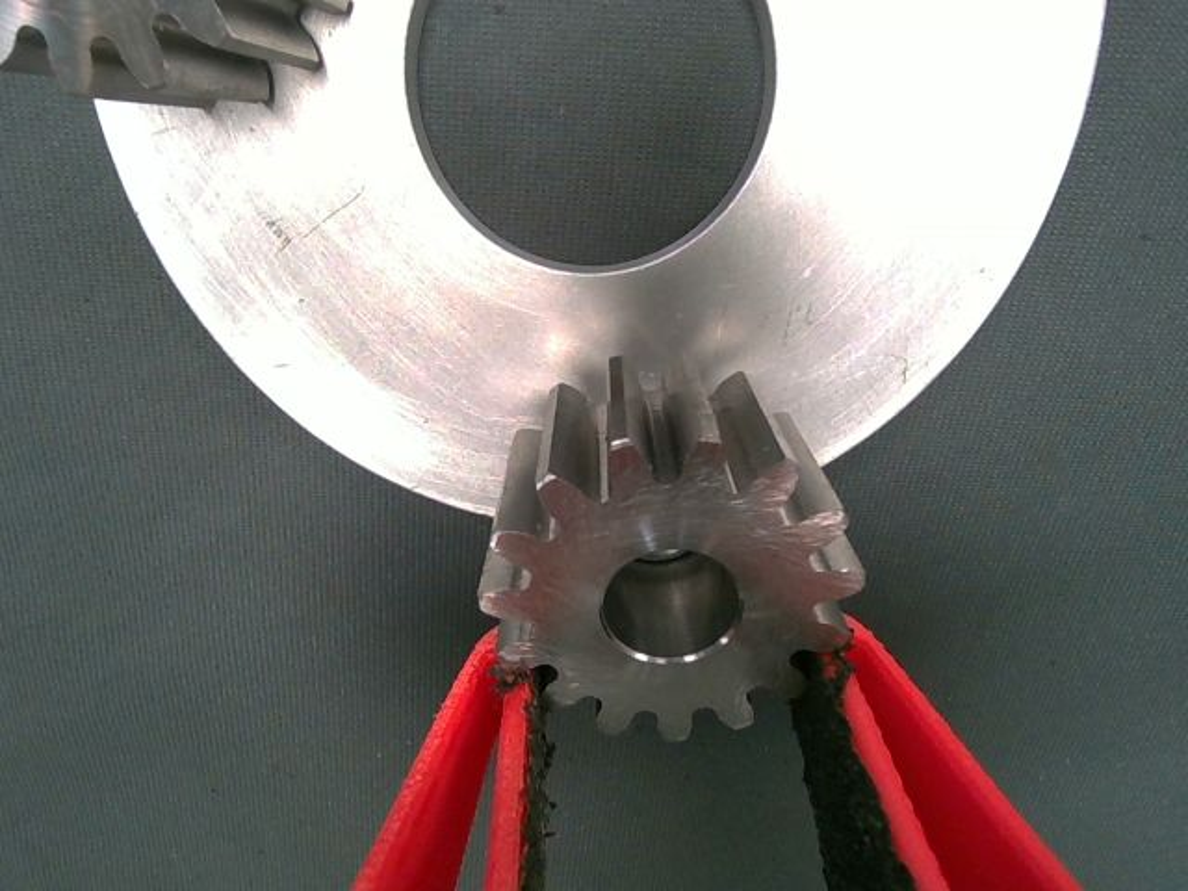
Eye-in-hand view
Vertically in the frame, which direction is the small straight-toothed gear from the round silver plate located at (880, 218): down or up?
A. up
B. down
Answer: B
Is the small straight-toothed gear wider than a width of 2 cm?
A. Yes
B. No
Answer: A
